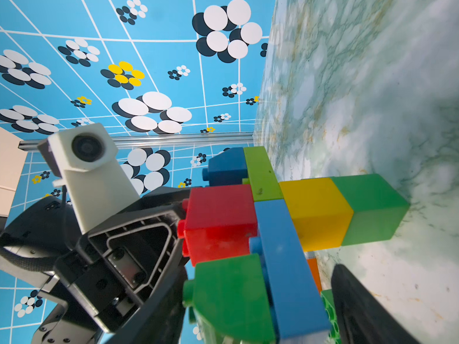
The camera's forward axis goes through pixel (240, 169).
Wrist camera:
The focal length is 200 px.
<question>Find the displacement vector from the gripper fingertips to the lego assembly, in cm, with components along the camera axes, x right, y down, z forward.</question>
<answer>(3.4, -2.5, 1.6)</answer>
